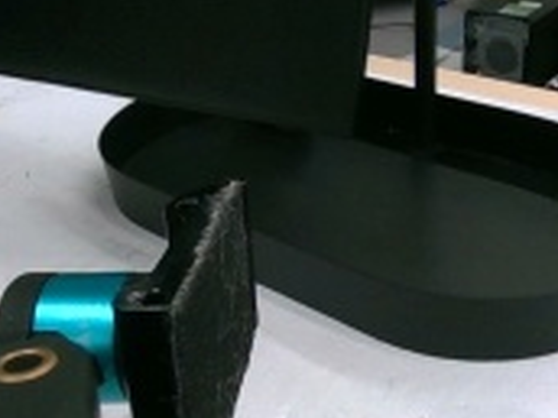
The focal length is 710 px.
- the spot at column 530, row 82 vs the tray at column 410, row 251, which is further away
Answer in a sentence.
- That would be the spot at column 530, row 82.
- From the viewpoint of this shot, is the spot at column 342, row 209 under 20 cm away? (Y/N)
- N
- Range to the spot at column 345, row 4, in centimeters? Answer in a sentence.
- Its depth is about 24.1 cm.
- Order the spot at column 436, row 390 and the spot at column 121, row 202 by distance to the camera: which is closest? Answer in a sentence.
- The spot at column 436, row 390 is nearer the lens.
